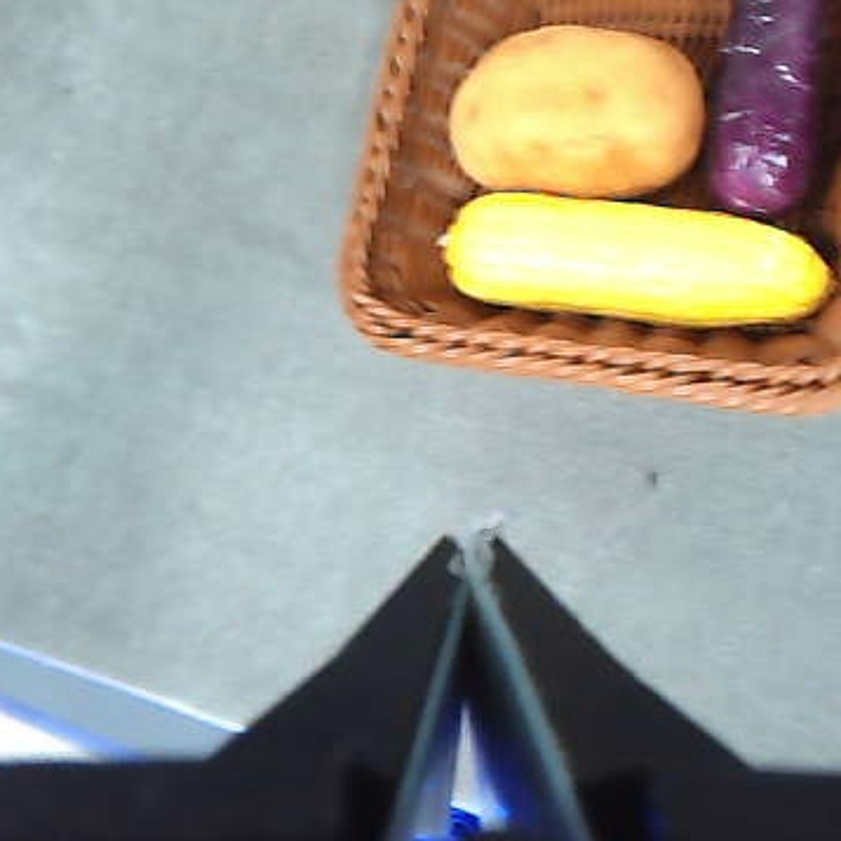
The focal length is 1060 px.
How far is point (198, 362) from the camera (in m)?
0.455
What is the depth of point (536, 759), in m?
0.085
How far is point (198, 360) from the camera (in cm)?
45.6
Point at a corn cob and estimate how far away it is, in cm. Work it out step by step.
Location: (637, 264)
Opposite edges: (443, 239), (832, 286)
Size in the image = sqrt((832 - 443)**2 + (286 - 239)**2) = 392 px
Real size ~ 13.3 cm
Depth = focal length * real size / size in the image = 1060 * 13.3 / 392 = 36.0 cm
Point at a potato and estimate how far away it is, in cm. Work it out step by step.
Location: (574, 111)
Opposite edges: (451, 101), (703, 122)
Size in the image = sqrt((703 - 451)**2 + (122 - 101)**2) = 253 px
Real size ~ 8.8 cm
Depth = focal length * real size / size in the image = 1060 * 8.8 / 253 = 36.9 cm
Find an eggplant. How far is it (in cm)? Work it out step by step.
Location: (785, 38)
Opposite edges: (736, 10), (826, 23)
Size in the image = sqrt((826 - 736)**2 + (23 - 10)**2) = 91 px
Real size ~ 3.0 cm
Depth = focal length * real size / size in the image = 1060 * 3.0 / 91 = 34.9 cm
